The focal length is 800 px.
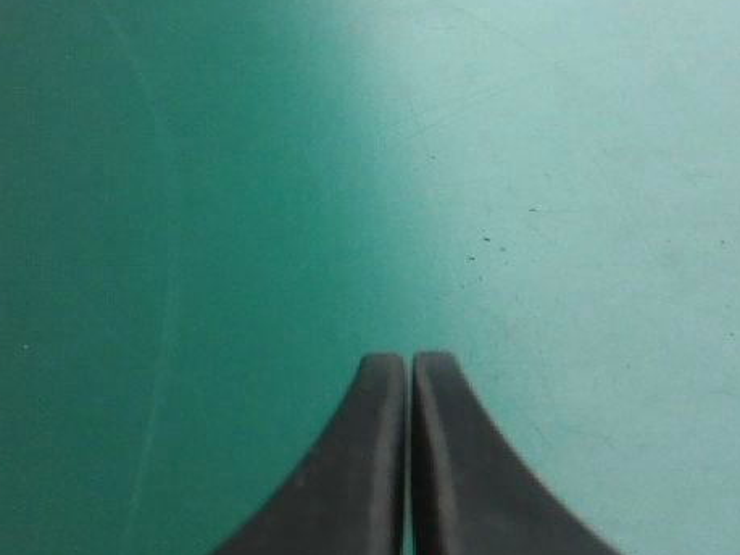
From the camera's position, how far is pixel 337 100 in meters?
0.480

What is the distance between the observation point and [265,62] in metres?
0.511

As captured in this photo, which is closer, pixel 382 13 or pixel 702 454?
pixel 702 454

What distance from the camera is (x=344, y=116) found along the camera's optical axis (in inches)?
18.57

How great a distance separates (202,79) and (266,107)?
56 mm

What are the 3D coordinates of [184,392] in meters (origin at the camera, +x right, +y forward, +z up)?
(-0.089, 0.398, -0.055)

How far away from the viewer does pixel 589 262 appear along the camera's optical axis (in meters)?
0.388

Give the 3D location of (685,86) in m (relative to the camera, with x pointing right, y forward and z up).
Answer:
(0.176, 0.430, 0.106)

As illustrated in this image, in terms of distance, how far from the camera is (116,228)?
1.514 feet

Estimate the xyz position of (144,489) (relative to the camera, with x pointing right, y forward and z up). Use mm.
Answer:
(-101, 377, -94)

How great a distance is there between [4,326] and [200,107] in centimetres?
16.9

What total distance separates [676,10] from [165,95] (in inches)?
12.70

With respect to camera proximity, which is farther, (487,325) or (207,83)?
(207,83)

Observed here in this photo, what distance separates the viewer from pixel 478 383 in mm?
369

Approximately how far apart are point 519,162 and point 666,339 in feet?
0.409

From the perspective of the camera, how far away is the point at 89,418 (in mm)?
402

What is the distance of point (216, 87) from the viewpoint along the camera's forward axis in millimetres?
507

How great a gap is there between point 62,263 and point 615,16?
0.354 m

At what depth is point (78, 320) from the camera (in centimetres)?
43.4

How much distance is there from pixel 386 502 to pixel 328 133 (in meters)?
0.401

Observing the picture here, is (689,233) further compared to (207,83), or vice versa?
(207,83)
